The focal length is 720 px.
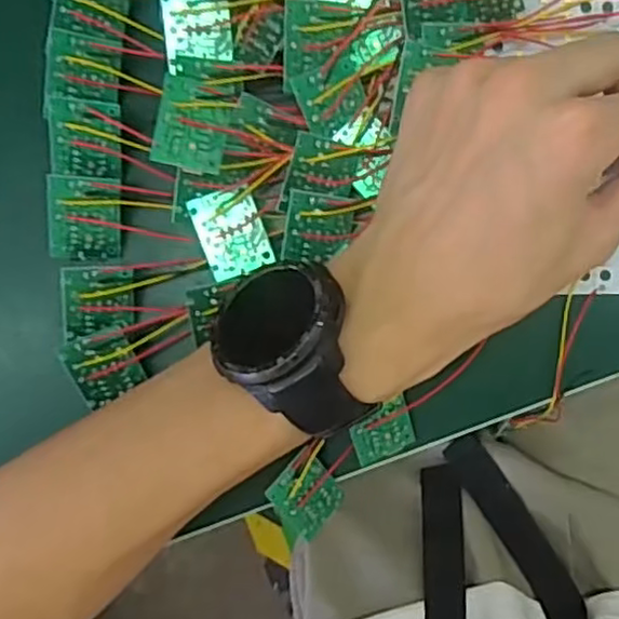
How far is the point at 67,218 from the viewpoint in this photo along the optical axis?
0.313 metres

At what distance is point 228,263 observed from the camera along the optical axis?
0.999 ft

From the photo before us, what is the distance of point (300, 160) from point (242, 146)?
27 mm

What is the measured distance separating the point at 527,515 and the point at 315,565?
133mm

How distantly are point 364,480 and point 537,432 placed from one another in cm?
11.3

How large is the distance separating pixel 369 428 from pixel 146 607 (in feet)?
3.039

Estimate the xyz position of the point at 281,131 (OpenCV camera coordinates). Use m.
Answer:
(-0.009, -0.073, 0.300)

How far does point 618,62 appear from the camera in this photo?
0.237m

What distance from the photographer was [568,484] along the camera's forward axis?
1.341 feet

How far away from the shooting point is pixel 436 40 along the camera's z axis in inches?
10.99

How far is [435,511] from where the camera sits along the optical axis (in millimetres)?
433

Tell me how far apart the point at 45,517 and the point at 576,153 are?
20.9 cm

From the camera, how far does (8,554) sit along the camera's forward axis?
0.257 meters

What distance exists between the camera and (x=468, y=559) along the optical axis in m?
0.419

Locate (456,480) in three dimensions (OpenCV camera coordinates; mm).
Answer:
(93, 105, 437)

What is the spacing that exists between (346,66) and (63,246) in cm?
13.7

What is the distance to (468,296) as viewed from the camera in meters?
0.238

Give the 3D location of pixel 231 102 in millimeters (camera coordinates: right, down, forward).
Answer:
(-28, -82, 295)
